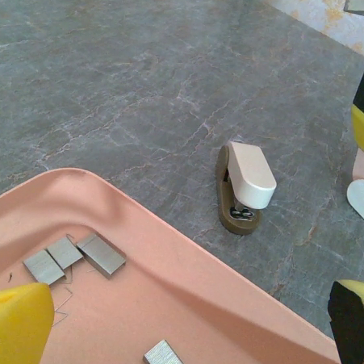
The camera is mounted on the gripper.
In this image, the depth of the salmon-pink tray seen at (197, 293) is roughly 0.158 metres.
Comparing the staples seen at (101, 253) with the surface at (206, 39), the object at greater depth is the surface at (206, 39).
The range from the camera to the surface at (102, 160) is 0.233 metres.
The actual distance between the staples seen at (101, 253) and the salmon-pink tray seen at (197, 293) is close to 0.057 metres.
Relative to the surface at (152, 194), the surface at (253, 17) is further back by 0.293 metres.
As far as I can tell, the surface at (59, 129) is 0.247 metres from the camera.
The distance between the lens and the surface at (172, 194) is 0.222 metres.
